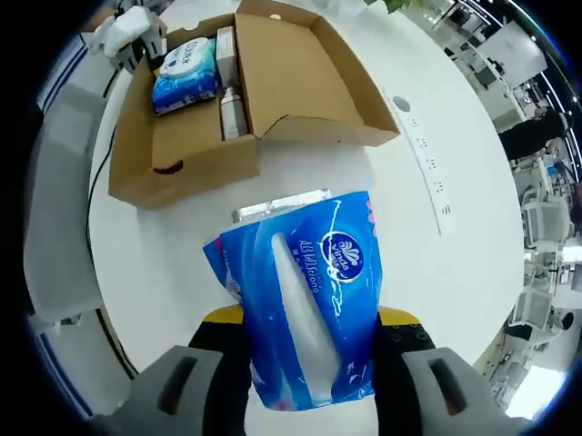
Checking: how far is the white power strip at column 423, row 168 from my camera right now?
11 in.

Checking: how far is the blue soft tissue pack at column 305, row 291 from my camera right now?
3 in.

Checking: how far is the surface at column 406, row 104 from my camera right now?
11 in.

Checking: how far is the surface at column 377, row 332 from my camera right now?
3 in.

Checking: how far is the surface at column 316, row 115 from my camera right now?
7 in.

